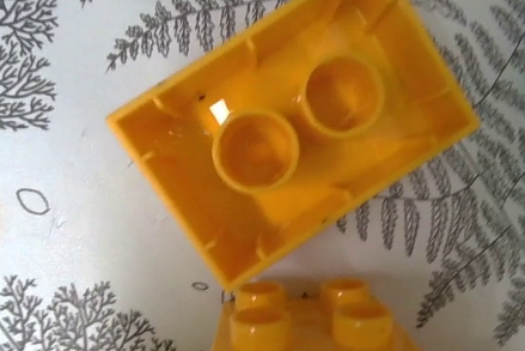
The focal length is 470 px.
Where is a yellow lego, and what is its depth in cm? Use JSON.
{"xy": [335, 96], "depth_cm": 8.2}
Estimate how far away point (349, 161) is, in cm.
9.2
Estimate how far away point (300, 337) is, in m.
0.080
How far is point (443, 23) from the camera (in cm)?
9.4
